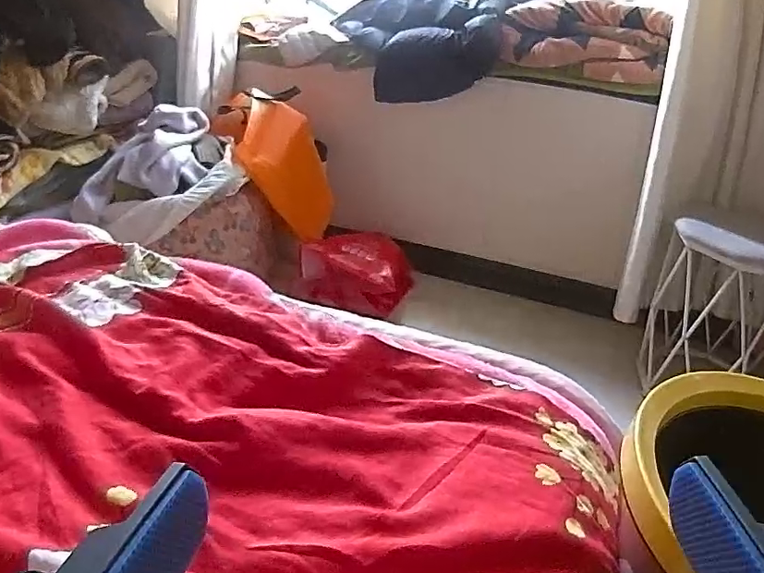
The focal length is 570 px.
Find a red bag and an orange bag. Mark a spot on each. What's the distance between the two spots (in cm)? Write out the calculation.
Red bag: pixel (357, 273), depth ~ 159.6 cm
Orange bag: pixel (270, 130), depth ~ 149.5 cm
Difference in the image plane ~ 46.7 cm
Depth difference = 159.6 - 149.5 = 10.1 cm
Distance = sqrt(difference in the image plane**2 + depth difference**2) = sqrt(46.7**2 + 10.1**2) = 47.8 cm
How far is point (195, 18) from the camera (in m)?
1.578
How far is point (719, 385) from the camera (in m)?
0.412
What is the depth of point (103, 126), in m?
1.543
